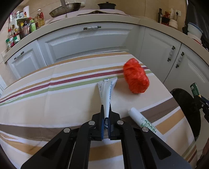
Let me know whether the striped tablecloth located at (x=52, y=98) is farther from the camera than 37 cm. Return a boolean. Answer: false
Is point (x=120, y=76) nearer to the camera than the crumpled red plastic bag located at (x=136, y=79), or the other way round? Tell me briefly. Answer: It looks like the crumpled red plastic bag located at (x=136, y=79) is nearer.
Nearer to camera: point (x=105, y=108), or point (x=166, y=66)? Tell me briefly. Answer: Going with point (x=105, y=108).
